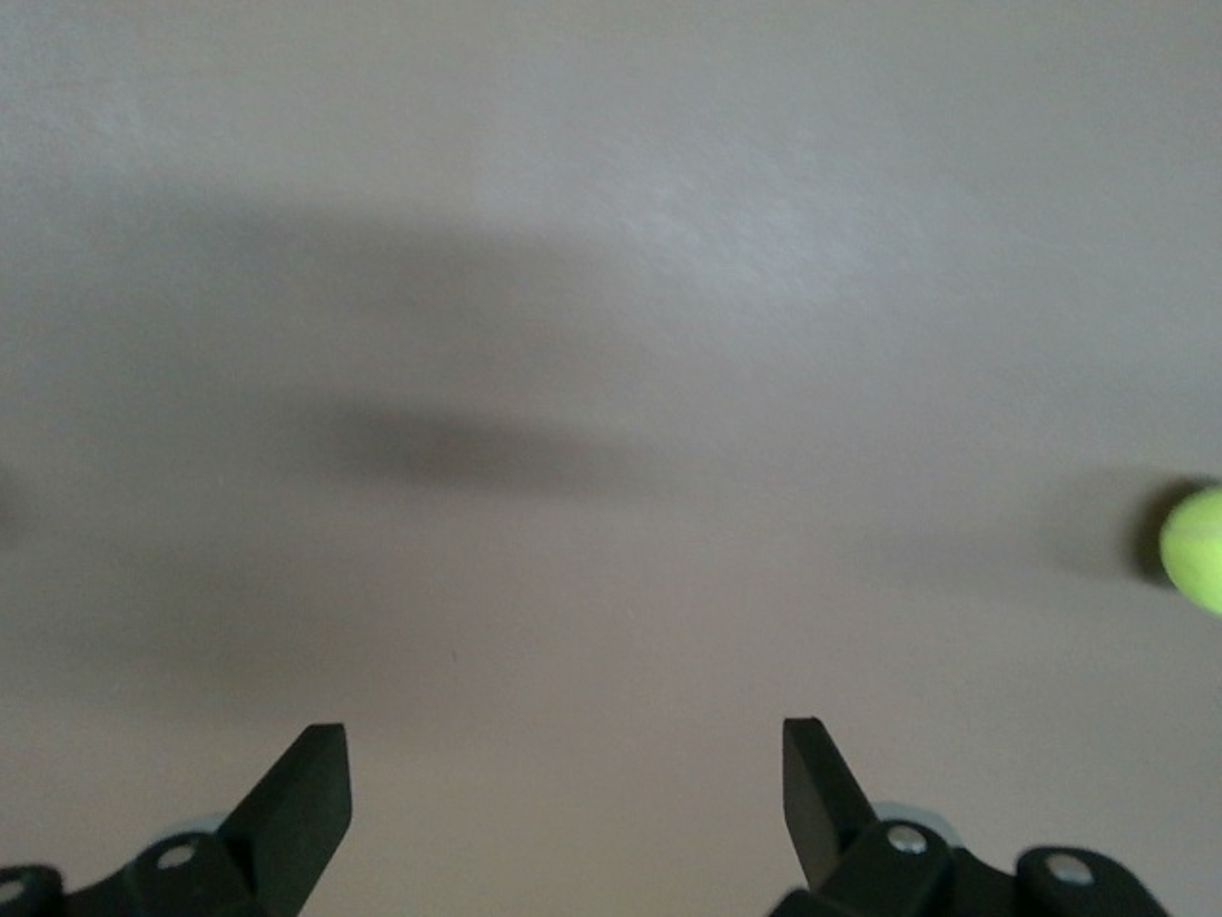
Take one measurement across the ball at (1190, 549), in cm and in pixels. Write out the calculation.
Real size ≈ 5.1 cm
Edges: (1190, 497), (1190, 598)
Size in pixels = 598 − 497 = 101 px
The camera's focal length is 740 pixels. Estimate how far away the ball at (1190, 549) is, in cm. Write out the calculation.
Depth = focal length × real size ÷ size in pixels = 740 × 5.1 ÷ 101 = 37.4 cm
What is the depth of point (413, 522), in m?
0.385
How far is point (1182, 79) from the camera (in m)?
0.332
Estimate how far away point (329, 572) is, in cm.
39.2
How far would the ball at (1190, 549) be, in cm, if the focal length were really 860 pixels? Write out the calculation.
Depth = focal length × real size ÷ size in pixels = 860 × 5.1 ÷ 101 = 43.4 cm
